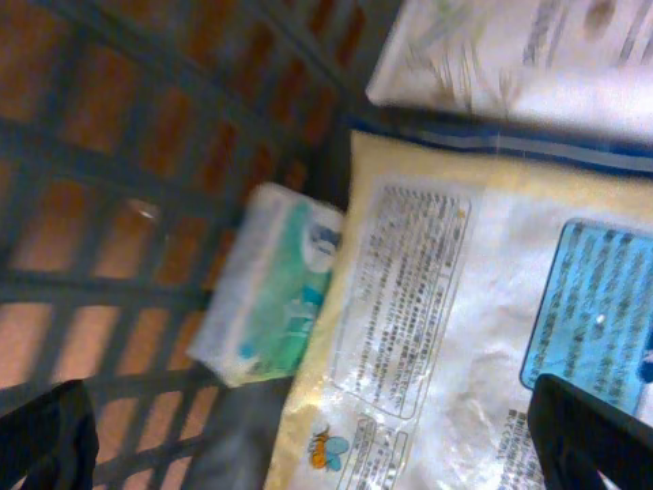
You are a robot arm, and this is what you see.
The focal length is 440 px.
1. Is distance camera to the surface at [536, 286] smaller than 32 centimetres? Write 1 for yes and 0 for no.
1
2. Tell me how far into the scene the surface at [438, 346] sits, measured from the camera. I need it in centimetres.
I'd say 16.3 centimetres.
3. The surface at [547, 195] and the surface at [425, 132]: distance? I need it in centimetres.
Somewhere around 5.4 centimetres.
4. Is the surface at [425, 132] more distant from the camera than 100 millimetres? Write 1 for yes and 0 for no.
1
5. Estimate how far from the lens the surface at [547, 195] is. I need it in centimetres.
Its depth is about 15.5 centimetres.
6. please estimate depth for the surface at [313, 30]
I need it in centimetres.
The camera is 17.3 centimetres from the surface at [313, 30].
